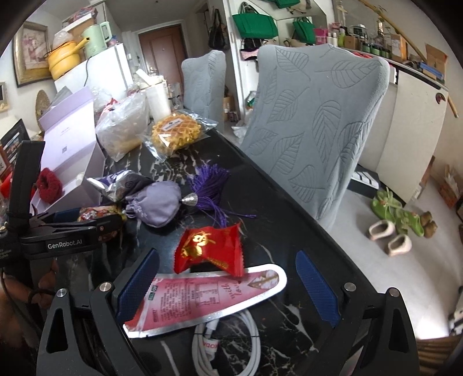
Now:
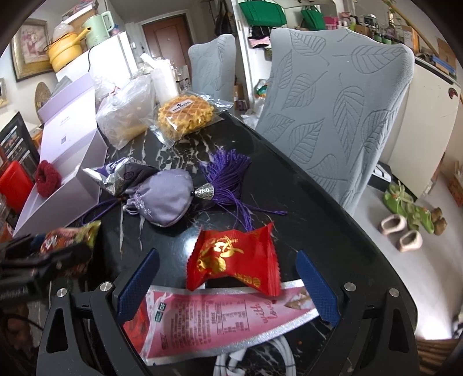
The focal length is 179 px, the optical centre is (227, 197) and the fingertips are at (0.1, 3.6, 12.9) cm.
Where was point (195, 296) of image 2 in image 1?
[180, 279]
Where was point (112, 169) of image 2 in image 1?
[112, 180]
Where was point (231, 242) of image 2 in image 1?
[206, 235]
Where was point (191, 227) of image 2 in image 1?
[178, 228]
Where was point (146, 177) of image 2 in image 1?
[143, 187]
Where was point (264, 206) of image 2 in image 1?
[237, 211]
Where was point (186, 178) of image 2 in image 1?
[176, 189]
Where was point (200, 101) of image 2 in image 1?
[189, 120]
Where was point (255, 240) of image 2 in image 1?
[226, 235]
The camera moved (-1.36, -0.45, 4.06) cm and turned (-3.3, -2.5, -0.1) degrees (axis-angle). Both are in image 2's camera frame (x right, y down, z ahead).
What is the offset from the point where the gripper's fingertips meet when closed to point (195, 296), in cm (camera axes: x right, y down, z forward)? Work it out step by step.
Same point in image 1: (180, 279)
Lens distortion: too large to triangulate
Estimated depth ~ 11.0 cm
Right of the camera ~ -2.2 cm
Down from the camera ~ 6.9 cm
From the fingertips = (right, down, depth) - fingertips = (-2.2, 6.9, 11.0) - (0.1, 3.6, 12.9) = (-2.3, 3.3, -1.9) cm
Between the fingers? no
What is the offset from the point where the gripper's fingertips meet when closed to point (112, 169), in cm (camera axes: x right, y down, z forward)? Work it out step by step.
Same point in image 1: (112, 180)
Lens distortion: too large to triangulate
Estimated depth ~ 19.0 cm
Right of the camera ~ -14.6 cm
Down from the camera ~ -3.5 cm
From the fingertips = (right, down, depth) - fingertips = (-14.6, -3.5, 19.0) - (0.1, 3.6, 12.9) = (-14.7, -7.1, 6.1) cm
Between the fingers? no
